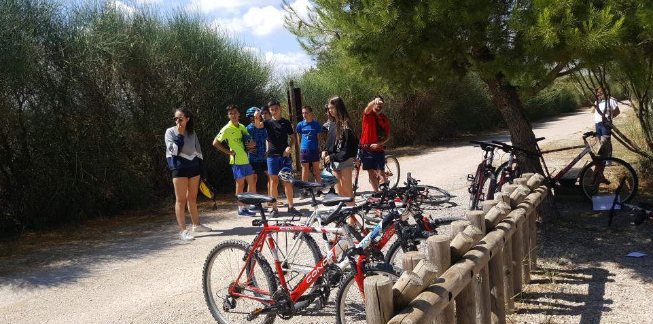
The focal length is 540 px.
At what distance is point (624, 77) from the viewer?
8575mm

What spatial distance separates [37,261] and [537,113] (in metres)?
32.0

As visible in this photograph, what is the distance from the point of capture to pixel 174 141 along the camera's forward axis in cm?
740

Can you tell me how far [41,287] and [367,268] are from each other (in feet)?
14.0

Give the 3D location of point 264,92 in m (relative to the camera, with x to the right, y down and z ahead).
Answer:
(-1.55, -1.74, 13.51)

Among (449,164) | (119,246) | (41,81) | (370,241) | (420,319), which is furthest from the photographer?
(449,164)

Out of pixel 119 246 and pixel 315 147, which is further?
pixel 315 147

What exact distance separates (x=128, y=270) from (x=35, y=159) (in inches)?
153

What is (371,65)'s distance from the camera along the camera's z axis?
658cm

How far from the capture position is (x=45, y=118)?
9238 millimetres

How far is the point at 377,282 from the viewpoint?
2.58 m

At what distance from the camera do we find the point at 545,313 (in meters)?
4.53

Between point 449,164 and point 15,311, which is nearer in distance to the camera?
point 15,311

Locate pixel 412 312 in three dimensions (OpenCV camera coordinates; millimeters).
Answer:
(414, 730, 2607)

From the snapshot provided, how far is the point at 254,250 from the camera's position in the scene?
4.08 metres

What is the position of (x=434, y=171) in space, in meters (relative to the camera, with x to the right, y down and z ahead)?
(2.66, 0.23, 13.28)

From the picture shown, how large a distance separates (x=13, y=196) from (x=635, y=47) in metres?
9.21

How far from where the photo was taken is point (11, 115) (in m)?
8.69

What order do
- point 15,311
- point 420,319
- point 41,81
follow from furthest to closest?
point 41,81
point 15,311
point 420,319

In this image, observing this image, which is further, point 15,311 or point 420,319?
point 15,311

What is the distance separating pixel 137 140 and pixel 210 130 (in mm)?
1677

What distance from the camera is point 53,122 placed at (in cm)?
939

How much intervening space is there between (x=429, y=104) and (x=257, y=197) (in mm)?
17625
